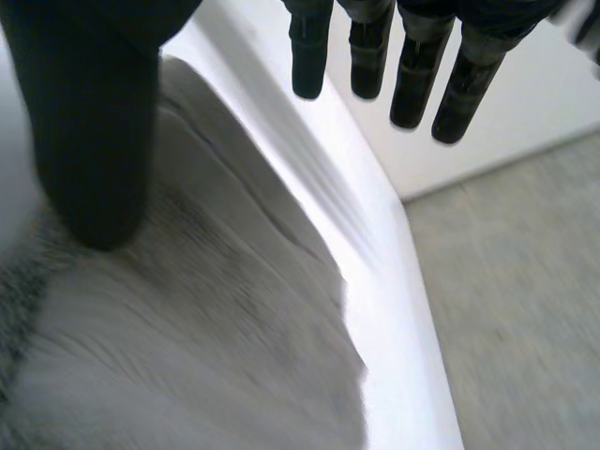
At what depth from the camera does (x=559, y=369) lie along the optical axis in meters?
0.541

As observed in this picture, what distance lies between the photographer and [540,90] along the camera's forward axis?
0.666m

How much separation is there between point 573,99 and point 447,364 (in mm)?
538

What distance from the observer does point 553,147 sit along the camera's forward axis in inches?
29.74

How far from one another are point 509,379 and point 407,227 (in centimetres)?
35.1

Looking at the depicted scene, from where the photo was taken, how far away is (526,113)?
702 millimetres

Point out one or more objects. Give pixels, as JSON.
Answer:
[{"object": "towel", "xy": [188, 356]}]

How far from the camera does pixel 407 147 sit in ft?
2.493

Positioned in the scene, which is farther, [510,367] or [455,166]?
[455,166]

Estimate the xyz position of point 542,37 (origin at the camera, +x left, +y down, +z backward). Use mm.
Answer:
(-401, -302, -596)

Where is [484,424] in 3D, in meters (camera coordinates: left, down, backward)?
(-0.282, 0.304, -0.550)

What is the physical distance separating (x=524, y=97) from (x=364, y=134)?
298mm

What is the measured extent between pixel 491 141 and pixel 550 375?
0.444m

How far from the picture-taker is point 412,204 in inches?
34.15

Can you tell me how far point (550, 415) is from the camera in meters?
0.516

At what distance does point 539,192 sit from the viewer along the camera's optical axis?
28.25 inches
